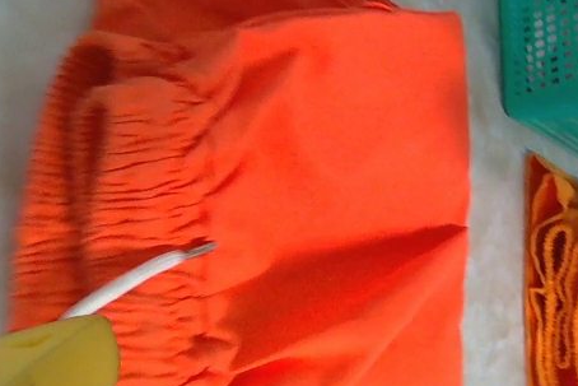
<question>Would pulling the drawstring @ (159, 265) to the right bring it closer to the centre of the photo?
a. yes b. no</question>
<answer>a</answer>
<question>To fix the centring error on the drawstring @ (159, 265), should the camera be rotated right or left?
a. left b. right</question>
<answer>a</answer>
